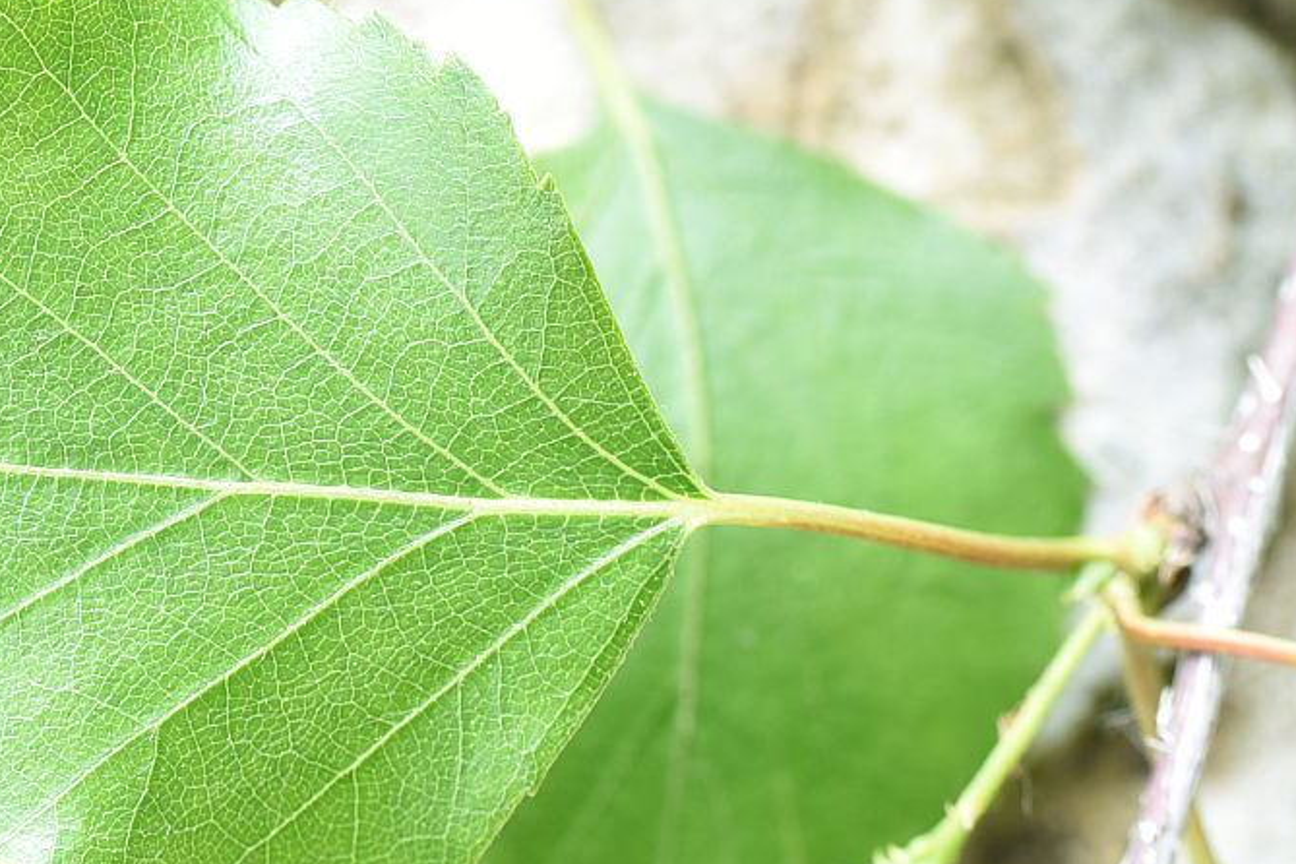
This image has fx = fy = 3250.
Query: Is the point at column 53, row 140 more distant from the camera than 0.3 metres?
1) Yes
2) No
Result: 2)
Query: Of the point at column 1107, row 33 and the thin stem near column 938, row 537, which is a longer way from the camera?
1) the thin stem near column 938, row 537
2) the point at column 1107, row 33
Result: 2)
Query: Guess how far the birch leaf near column 16, row 452 is from the lens.
1) 0.156 metres
2) 0.048 metres
3) 0.105 metres
4) 0.071 metres
Result: 3)
